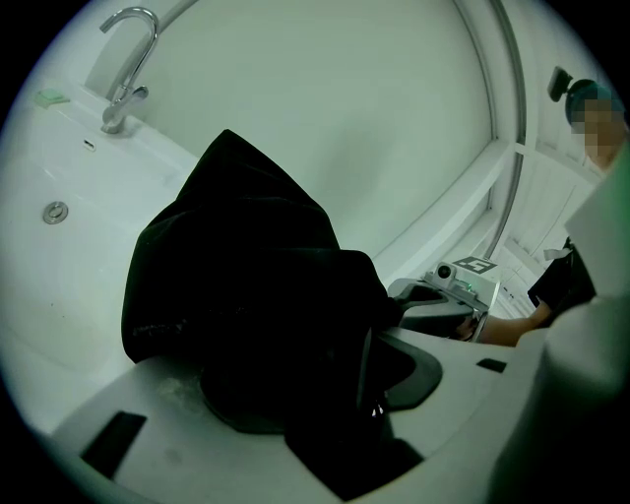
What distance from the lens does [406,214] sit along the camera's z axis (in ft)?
2.763

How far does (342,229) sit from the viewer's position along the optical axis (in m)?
0.762

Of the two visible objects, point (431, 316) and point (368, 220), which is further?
point (368, 220)

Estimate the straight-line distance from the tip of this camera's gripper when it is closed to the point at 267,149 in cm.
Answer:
55.1

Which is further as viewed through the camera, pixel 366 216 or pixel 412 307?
pixel 366 216

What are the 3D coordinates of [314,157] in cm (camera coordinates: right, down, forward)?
(-0.9, -35.5, 50.3)

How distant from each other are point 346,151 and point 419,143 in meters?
0.430

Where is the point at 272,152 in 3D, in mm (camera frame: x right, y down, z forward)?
(-155, -346, 450)

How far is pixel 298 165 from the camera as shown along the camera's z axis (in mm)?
508

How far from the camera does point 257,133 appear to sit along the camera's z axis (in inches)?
15.57

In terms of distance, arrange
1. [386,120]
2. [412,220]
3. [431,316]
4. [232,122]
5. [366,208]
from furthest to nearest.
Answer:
[412,220] → [366,208] → [386,120] → [232,122] → [431,316]

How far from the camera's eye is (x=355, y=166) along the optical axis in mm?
572

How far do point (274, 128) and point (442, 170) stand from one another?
0.995 m

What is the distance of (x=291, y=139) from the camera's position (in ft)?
1.450

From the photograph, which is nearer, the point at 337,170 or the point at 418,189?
the point at 337,170

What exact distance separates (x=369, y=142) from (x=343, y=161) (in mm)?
147

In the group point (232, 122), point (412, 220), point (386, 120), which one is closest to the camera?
point (232, 122)

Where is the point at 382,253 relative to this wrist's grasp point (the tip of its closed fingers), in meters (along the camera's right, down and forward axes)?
(0.448, -0.038, 0.873)

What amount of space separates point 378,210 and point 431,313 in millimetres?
750

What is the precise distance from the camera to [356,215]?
2.401 feet

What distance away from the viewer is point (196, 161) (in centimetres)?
28.0

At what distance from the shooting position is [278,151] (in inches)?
17.87

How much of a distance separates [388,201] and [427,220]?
0.385 m

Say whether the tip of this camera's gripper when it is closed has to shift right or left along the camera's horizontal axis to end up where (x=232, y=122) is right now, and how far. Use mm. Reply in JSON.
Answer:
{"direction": "left", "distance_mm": 275}

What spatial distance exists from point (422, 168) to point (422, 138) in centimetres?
17.0

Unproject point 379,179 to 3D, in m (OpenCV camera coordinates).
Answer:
(0.300, -0.344, 0.641)
